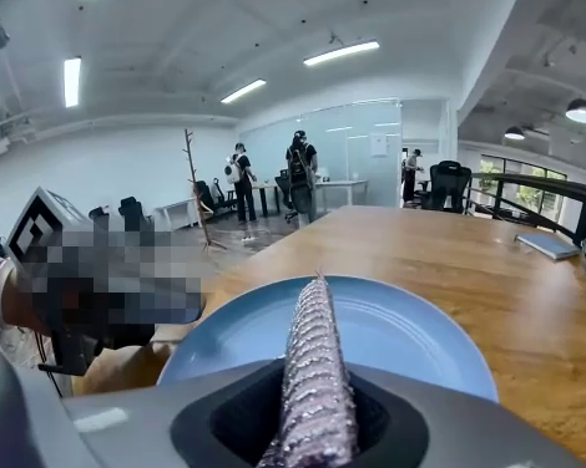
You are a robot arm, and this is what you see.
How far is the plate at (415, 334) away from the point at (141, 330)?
I get 28 centimeters.
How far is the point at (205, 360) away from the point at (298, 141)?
I get 275 centimeters.
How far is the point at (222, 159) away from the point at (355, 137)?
I get 358 centimeters.
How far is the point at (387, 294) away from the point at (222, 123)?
I get 622 centimeters.
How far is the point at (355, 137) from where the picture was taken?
Around 358 centimeters.
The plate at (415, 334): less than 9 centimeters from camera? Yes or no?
no
